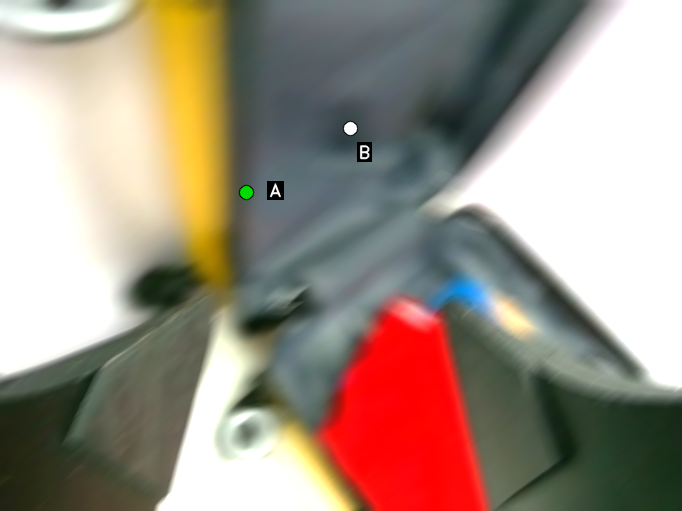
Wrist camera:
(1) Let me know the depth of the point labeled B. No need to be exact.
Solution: 40 cm
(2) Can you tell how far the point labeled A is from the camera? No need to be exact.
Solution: 33 cm
